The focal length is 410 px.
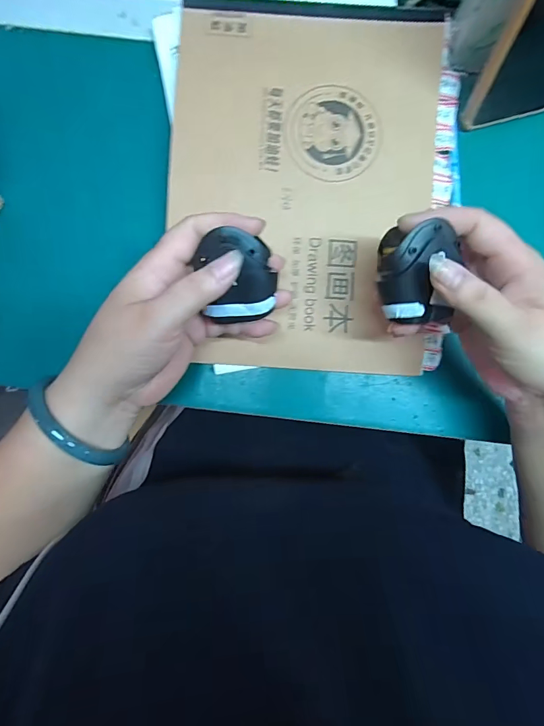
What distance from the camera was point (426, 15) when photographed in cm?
32.0

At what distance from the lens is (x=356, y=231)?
325 millimetres

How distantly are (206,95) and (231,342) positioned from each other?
19.3cm

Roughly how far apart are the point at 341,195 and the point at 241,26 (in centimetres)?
15.2

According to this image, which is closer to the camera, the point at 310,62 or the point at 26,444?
the point at 26,444

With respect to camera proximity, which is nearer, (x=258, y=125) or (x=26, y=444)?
(x=26, y=444)

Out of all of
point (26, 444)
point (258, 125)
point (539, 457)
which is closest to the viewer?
point (26, 444)

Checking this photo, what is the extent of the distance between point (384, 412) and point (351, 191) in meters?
0.180

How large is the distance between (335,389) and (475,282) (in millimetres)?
149

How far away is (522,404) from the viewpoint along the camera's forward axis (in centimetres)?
26.3

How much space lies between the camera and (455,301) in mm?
223

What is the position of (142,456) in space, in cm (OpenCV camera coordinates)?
(-11.4, 8.2, 36.2)

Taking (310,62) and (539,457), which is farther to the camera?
(310,62)

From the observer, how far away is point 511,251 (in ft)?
0.766

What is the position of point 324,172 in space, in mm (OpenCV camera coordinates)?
(41, -149, 318)

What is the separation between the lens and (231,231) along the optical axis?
9.49 inches

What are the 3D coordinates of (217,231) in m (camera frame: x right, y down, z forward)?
(-0.032, -0.077, 0.241)

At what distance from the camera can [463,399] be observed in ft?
1.074

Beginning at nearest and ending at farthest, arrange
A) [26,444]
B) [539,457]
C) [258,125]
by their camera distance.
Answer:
[26,444]
[539,457]
[258,125]

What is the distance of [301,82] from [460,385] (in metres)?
0.270

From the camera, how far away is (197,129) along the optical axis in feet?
1.030

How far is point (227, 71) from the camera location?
12.49 inches

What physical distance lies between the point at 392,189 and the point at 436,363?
0.142 metres
